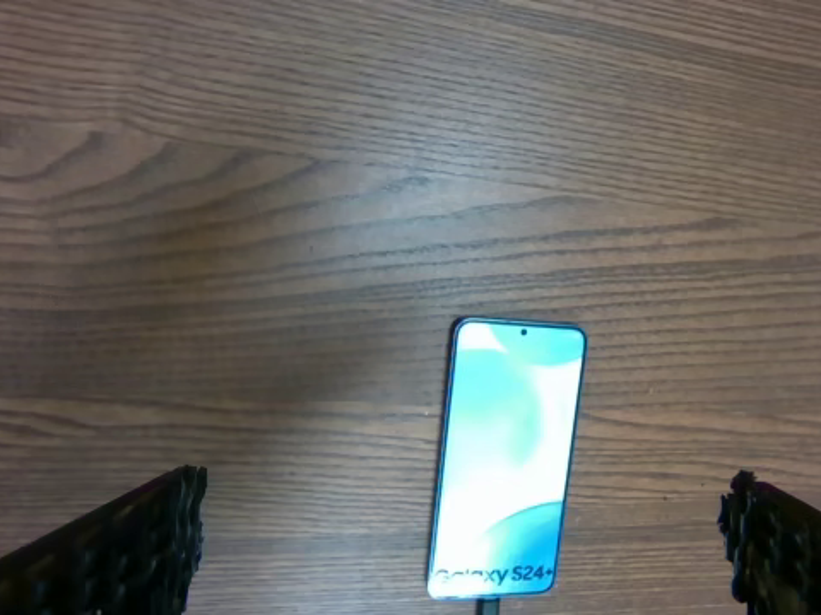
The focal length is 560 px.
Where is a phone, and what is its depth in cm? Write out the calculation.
Location: (515, 357)
Edge pixels: (441, 455), (567, 468)
Apparent size = sqrt((567 - 441)**2 + (468 - 455)**2) = 127 px
Real size ~ 7.3 cm
Depth = focal length * real size / apparent size = 560 * 7.3 / 127 = 32.2 cm
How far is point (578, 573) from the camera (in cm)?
33.6
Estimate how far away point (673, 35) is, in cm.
30.4
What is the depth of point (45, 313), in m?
0.25
